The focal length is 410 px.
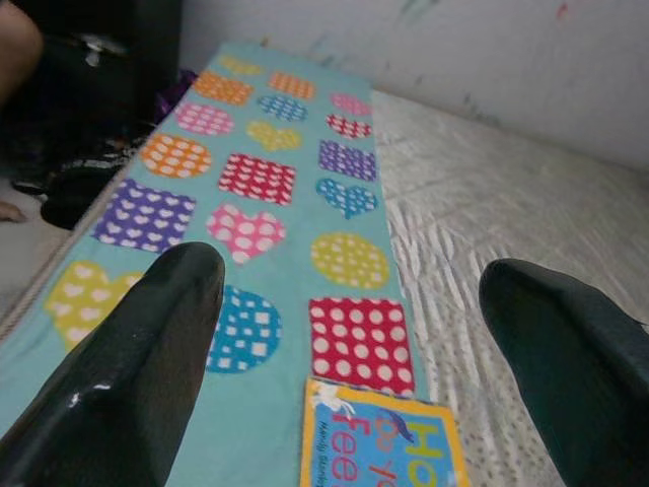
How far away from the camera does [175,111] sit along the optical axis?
0.859m

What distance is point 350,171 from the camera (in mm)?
897

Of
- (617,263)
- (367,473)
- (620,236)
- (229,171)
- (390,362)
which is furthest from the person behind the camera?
(620,236)

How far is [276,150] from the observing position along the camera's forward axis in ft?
2.854

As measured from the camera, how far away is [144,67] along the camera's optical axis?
109.7 centimetres

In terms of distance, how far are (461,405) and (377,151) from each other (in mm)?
666

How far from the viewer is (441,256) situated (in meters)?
0.759

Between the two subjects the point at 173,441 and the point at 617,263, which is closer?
the point at 173,441

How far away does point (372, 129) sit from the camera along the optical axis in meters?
1.122

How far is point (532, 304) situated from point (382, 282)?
57.3 cm

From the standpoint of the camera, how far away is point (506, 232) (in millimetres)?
902

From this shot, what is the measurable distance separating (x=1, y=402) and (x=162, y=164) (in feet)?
1.457

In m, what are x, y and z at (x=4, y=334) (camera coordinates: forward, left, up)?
(0.419, 0.332, -0.091)

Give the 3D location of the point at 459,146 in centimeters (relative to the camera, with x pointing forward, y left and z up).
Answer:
(122.9, -38.7, 29.3)

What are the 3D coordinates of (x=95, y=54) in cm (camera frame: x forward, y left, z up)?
(100.1, 57.2, 46.6)

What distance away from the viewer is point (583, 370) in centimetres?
6.6

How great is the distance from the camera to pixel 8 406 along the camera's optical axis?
0.370 m

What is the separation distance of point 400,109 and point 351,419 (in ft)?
3.580

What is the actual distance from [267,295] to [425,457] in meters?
0.273

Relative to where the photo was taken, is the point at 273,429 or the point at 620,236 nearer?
the point at 273,429

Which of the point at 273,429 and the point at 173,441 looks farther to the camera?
the point at 273,429

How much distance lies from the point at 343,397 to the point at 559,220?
829 mm

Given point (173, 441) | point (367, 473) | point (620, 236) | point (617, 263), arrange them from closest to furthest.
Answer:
point (173, 441)
point (367, 473)
point (617, 263)
point (620, 236)
